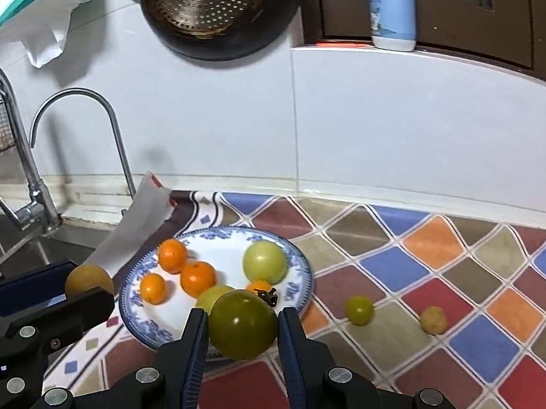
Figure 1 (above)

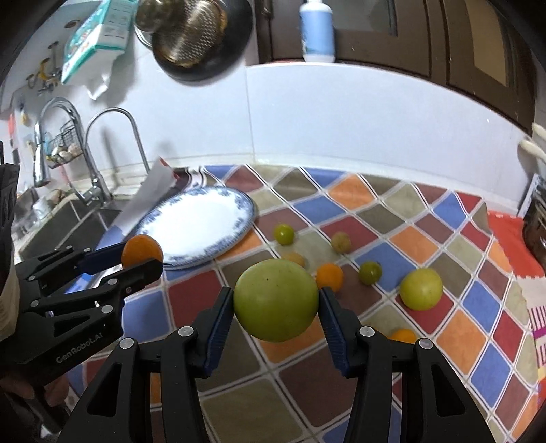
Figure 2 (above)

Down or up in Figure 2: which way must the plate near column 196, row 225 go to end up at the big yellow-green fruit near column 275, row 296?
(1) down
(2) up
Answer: 1
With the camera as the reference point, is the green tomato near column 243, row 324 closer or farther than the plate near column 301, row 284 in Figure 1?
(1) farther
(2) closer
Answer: 2
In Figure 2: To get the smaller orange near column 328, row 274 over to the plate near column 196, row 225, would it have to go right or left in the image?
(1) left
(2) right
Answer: 1
